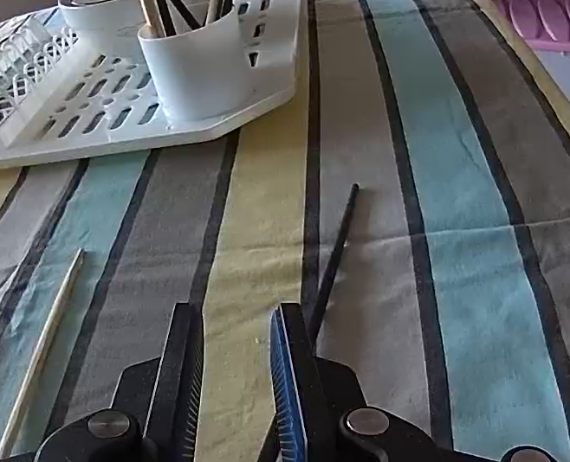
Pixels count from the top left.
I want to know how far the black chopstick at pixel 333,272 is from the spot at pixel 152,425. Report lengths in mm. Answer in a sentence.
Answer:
I'd say 169 millimetres.
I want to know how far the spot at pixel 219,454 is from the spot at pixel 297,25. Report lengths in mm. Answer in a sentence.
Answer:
I'd say 349 millimetres.
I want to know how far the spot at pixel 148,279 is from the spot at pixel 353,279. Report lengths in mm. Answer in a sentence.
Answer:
I'd say 100 millimetres.
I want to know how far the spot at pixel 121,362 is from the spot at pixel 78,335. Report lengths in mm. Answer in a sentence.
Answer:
I'd say 31 millimetres.
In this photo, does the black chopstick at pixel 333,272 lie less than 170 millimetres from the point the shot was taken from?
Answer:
No.
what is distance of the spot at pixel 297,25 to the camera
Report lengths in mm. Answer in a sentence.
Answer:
The camera is 422 millimetres from the spot at pixel 297,25.
